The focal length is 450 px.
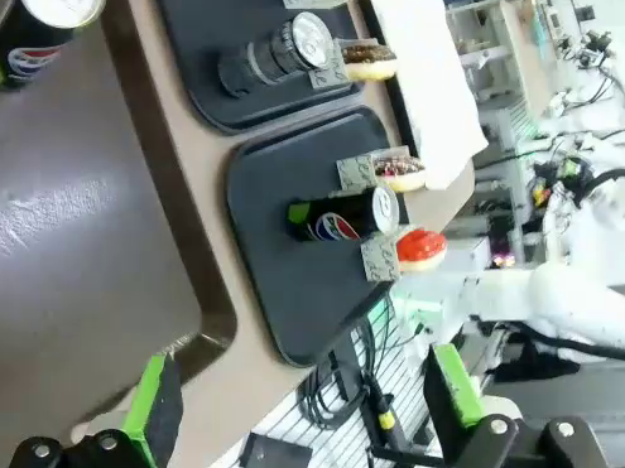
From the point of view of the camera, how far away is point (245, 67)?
0.414m

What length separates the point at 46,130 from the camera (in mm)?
295

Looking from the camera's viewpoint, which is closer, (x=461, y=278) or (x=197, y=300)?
(x=197, y=300)

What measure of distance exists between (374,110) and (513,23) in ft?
8.069

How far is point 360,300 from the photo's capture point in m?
0.624

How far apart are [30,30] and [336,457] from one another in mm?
860

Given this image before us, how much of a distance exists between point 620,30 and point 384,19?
3.941 m

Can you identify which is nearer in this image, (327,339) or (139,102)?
(139,102)

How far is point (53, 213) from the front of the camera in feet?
0.981

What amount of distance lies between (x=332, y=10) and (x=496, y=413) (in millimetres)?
631

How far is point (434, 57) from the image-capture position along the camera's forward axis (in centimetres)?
82.4

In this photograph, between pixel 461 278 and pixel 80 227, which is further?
pixel 461 278

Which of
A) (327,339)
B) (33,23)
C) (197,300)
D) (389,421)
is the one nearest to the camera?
(33,23)

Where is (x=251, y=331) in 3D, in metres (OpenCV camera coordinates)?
(-0.062, 0.100, 0.458)

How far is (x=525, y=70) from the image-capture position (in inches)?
98.63

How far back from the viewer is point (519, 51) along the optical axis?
247.1cm

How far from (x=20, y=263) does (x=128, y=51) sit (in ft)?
0.632

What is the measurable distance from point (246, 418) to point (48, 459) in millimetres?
395

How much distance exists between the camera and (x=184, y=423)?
0.383 meters

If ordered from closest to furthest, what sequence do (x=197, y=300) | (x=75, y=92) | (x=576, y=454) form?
(x=576, y=454)
(x=75, y=92)
(x=197, y=300)

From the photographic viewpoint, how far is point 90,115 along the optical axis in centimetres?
32.6

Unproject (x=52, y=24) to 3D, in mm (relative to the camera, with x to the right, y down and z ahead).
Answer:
(-134, -110, 193)

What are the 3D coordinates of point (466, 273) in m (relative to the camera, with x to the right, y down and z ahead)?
(0.344, 0.087, 0.977)
